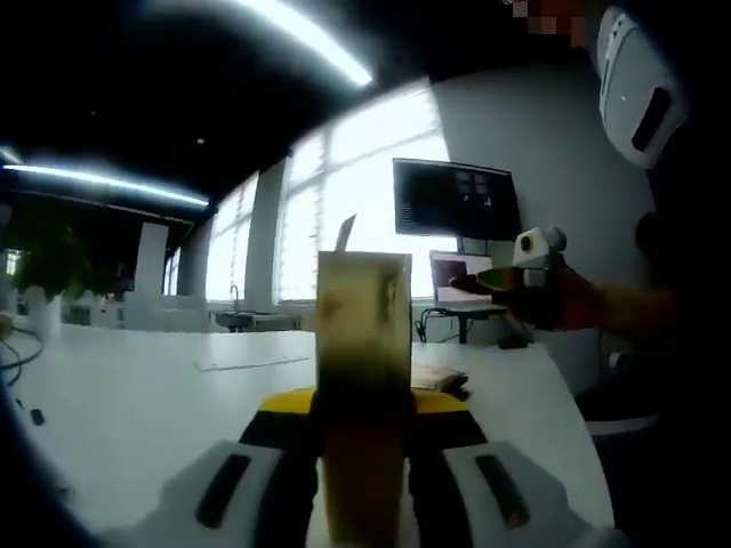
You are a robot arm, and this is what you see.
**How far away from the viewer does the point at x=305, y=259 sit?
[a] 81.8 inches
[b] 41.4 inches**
[a]

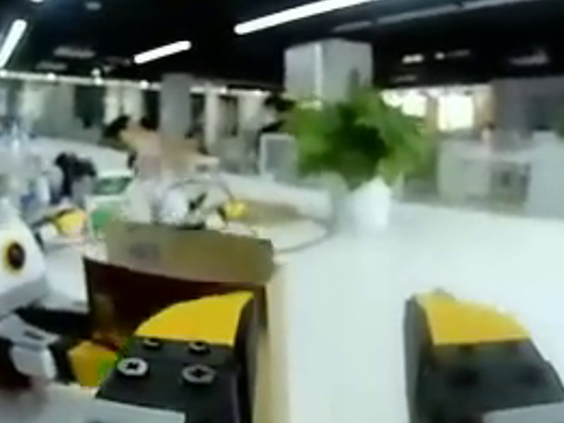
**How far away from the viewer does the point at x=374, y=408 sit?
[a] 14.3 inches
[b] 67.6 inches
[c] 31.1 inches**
[a]

